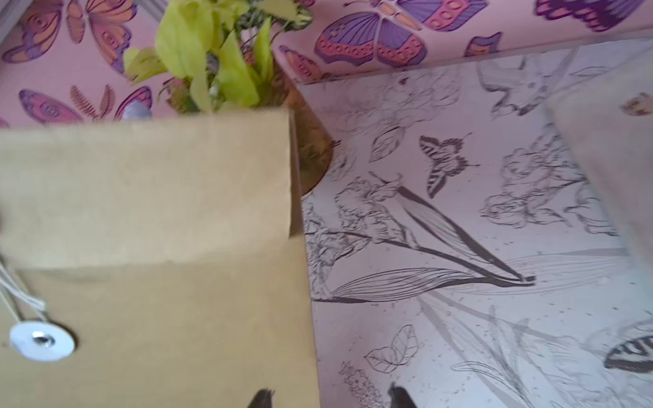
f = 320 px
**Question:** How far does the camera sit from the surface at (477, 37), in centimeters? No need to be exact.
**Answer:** 46

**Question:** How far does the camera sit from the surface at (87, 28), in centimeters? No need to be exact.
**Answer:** 61

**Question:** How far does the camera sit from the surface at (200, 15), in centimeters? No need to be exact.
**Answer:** 39

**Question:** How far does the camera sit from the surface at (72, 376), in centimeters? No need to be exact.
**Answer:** 15

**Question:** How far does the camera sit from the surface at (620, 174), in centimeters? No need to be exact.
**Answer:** 30

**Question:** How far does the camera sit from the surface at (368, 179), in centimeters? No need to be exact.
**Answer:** 47

